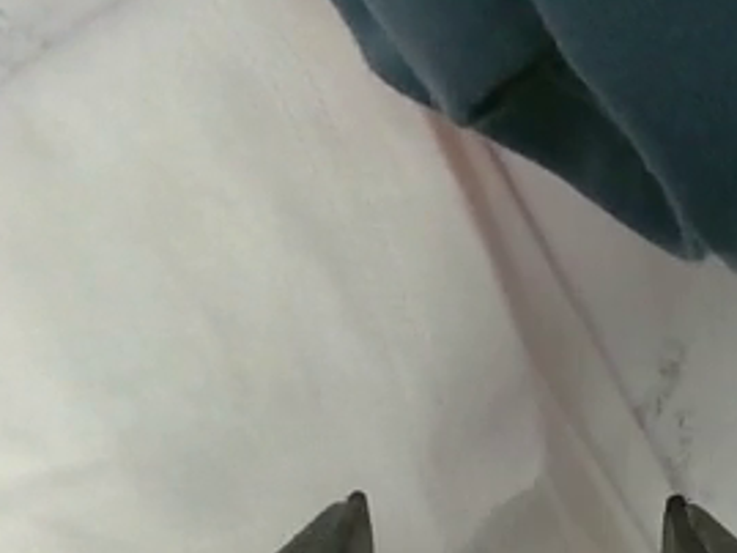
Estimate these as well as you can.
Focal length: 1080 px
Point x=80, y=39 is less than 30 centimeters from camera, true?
yep
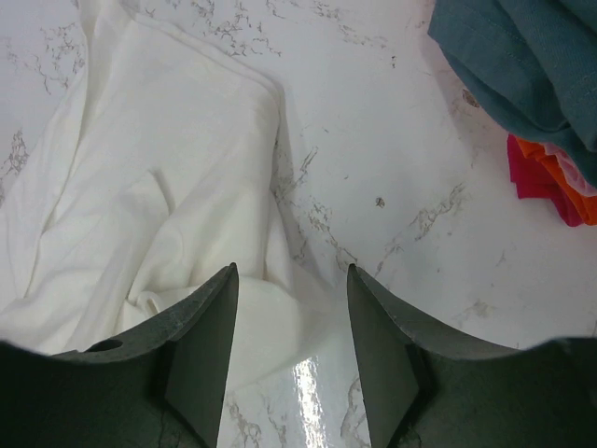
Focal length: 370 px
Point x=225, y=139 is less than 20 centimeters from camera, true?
nope
